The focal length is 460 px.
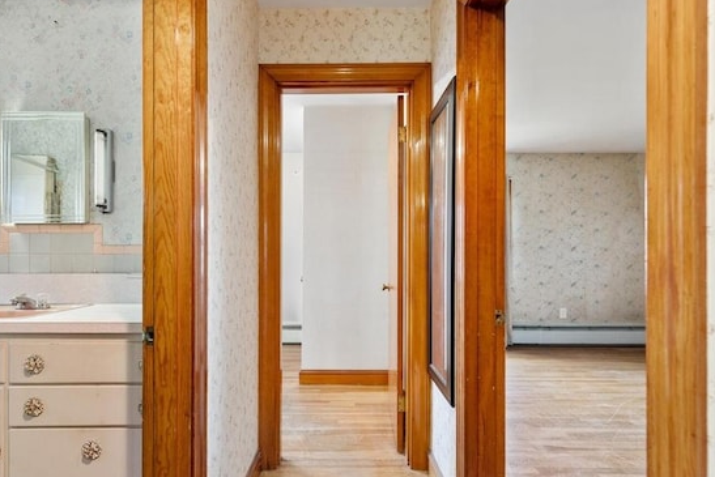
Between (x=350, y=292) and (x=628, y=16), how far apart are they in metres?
2.70

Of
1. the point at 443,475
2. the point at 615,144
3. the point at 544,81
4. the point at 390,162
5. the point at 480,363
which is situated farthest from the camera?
the point at 615,144

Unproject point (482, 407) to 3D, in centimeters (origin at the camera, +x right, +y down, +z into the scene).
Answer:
(44, 59, 162)

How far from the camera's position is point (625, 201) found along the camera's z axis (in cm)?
605

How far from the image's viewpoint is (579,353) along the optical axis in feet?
18.1

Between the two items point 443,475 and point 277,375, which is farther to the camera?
point 277,375

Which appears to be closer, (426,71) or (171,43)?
(171,43)

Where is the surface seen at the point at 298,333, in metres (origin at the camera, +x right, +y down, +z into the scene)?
(-0.73, 1.18, 5.60)

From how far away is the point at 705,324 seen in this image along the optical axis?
0.57 meters

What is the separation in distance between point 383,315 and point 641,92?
289cm

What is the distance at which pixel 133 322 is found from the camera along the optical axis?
1447 millimetres

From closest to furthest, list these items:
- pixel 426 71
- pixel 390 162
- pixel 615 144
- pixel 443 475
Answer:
pixel 443 475, pixel 426 71, pixel 390 162, pixel 615 144

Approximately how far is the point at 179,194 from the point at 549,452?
8.56 feet

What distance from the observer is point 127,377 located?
144 cm

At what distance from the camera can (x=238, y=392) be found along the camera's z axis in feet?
6.34

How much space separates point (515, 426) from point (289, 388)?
1802mm

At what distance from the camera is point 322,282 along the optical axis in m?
4.03

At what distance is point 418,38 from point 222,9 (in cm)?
117

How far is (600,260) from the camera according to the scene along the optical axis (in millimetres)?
6045

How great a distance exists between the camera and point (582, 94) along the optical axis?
13.5ft

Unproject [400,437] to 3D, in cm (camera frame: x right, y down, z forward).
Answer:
(25, 115, 263)

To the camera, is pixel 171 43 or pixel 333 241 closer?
pixel 171 43

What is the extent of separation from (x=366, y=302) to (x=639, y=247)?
160 inches
